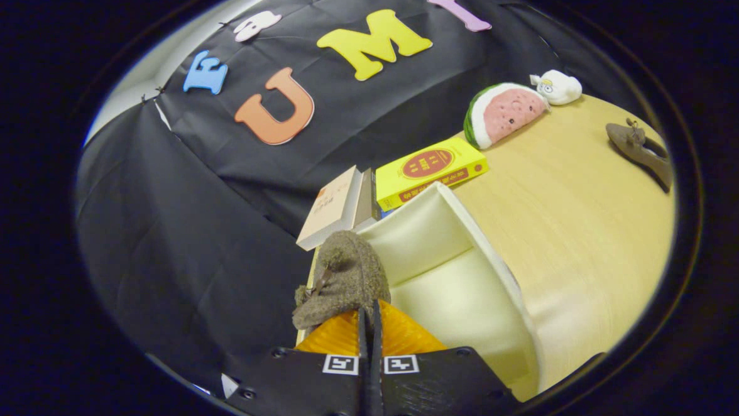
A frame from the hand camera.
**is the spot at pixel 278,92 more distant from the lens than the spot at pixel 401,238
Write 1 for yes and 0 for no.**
1

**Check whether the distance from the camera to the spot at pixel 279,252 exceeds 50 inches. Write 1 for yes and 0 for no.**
0

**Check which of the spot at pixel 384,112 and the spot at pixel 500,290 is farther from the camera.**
the spot at pixel 384,112

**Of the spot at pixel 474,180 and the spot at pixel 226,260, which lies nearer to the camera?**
the spot at pixel 474,180

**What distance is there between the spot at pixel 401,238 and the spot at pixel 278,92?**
around 31.9 inches

